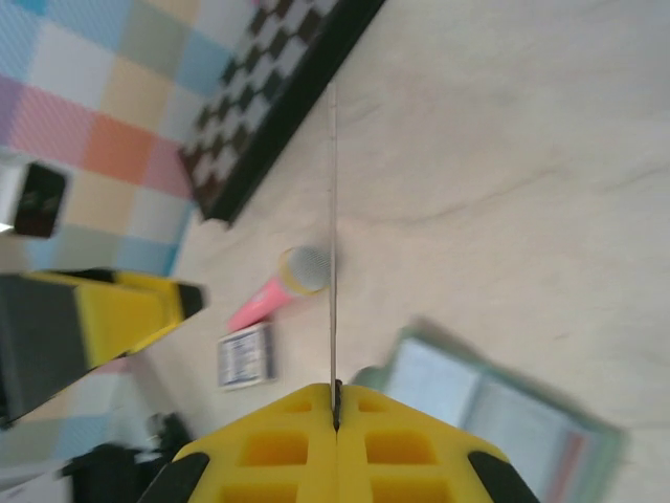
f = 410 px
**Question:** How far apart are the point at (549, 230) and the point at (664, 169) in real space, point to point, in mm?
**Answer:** The distance is about 72 millimetres.

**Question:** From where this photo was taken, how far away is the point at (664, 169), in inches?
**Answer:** Maybe 10 inches.

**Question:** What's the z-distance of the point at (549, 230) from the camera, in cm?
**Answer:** The point at (549, 230) sits about 29 centimetres away.

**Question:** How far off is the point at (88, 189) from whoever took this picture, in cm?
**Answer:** That's 62 centimetres.

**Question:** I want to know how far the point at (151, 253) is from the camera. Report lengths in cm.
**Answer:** Around 72 centimetres.

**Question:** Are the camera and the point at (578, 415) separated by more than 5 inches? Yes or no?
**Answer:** Yes.

